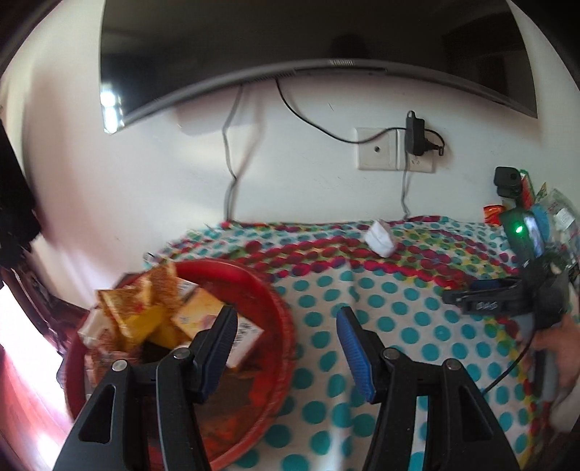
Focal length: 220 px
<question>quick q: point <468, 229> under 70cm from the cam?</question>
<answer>Yes</answer>
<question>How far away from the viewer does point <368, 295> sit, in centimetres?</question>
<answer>About 28.3cm from the camera.</answer>
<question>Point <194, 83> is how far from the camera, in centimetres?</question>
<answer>Estimated at 26.3cm.</answer>
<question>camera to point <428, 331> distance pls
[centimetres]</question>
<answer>It's 21.4cm away.</answer>
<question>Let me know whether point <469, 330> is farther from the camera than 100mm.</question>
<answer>Yes</answer>
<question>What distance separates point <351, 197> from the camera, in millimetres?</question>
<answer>I'd estimate 441mm.</answer>
